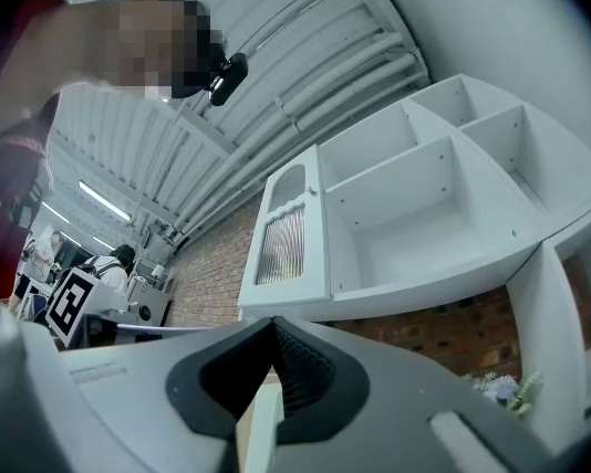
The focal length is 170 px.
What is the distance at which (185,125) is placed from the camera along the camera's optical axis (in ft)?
4.001

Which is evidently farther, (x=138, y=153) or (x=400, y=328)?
(x=138, y=153)

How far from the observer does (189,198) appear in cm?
227.1

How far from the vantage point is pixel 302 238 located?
18.37 inches

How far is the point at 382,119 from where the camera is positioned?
55.7 cm

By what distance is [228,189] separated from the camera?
5.391 feet

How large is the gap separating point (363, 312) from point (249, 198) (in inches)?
66.19

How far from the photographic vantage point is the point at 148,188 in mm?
2062

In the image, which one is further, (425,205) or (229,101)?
(229,101)

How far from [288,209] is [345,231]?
209 mm

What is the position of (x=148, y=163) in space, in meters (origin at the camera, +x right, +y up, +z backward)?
(-2.002, 1.047, -1.699)

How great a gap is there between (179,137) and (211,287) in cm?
171.2

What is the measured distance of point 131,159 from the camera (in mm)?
1608

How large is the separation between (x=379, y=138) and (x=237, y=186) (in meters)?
1.400

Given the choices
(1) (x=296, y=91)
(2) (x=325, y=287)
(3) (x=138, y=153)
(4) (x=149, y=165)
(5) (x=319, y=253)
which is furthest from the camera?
(4) (x=149, y=165)

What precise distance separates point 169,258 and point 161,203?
1516mm

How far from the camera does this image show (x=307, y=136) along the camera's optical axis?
1.218 metres

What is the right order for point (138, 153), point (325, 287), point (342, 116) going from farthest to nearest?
1. point (138, 153)
2. point (342, 116)
3. point (325, 287)

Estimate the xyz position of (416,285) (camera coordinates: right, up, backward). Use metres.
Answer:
(0.198, -0.078, -0.239)

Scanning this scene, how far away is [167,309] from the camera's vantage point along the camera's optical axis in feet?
5.922

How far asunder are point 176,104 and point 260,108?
825 mm

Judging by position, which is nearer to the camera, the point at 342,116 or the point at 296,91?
the point at 342,116

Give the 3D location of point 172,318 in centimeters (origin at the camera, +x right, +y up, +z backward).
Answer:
(-147.0, -100.6, -157.1)
